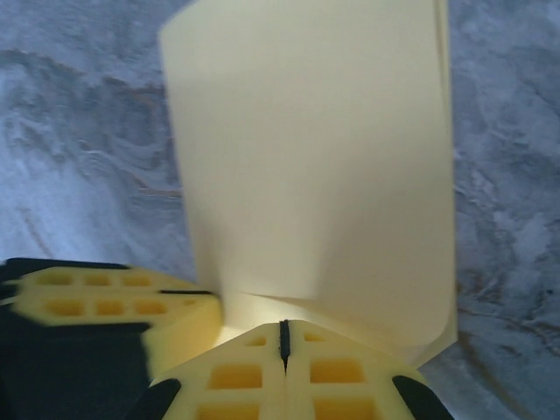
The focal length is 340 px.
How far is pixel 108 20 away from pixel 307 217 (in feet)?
0.412

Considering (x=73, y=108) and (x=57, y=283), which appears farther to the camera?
(x=73, y=108)

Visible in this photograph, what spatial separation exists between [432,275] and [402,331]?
0.059 ft

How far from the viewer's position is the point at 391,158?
0.082 metres

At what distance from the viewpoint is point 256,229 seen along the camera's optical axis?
4.47 inches

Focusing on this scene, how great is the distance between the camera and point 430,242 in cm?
8.0

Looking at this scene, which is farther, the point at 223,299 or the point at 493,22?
the point at 223,299

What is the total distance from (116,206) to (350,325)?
0.423 feet

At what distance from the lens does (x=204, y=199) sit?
0.418 ft

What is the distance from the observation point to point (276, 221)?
108 mm

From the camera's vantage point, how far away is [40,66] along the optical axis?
19.6 cm

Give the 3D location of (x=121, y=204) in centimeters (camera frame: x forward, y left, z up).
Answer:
(16.6, 7.8, 0.3)

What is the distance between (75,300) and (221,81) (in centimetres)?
8.1

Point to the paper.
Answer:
[315, 175]

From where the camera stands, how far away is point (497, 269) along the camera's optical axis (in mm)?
73

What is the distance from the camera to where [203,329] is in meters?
0.118

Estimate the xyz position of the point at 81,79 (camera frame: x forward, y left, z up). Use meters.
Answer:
(0.169, 0.100, 0.066)

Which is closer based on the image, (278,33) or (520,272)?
(520,272)
